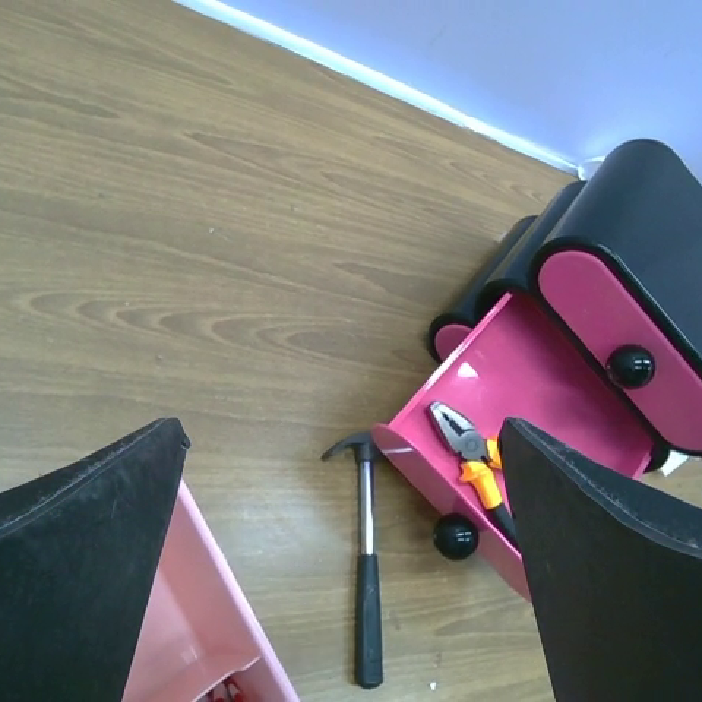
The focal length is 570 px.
Query: Need to know: does aligning with the orange-and-black pliers at (480, 454) require a leftward move of the jaws? (yes/no)
Result: no
Query: What lateral offset separates the black knob at (629, 366) from the gripper's fingertips? Measure in inches.
Result: right 7.2 inches
Query: The hammer at (369, 651), left or right of the fingertips, and how much? Measure in inches.
Result: right 0.4 inches
Query: In the approach direction, what's the distance between the fingertips and the black knob at (629, 366)? Measure in inches.
Result: ~6.1 inches
Query: After a 6 inches push forward along its pointing axis, is the end effector still shy of the orange-and-black pliers at (480, 454)? (yes/no)
Result: no
Query: Work out how far the hammer at (369, 651) is from the camera's viewpoint. Measure in inches.
Result: ~14.4 inches
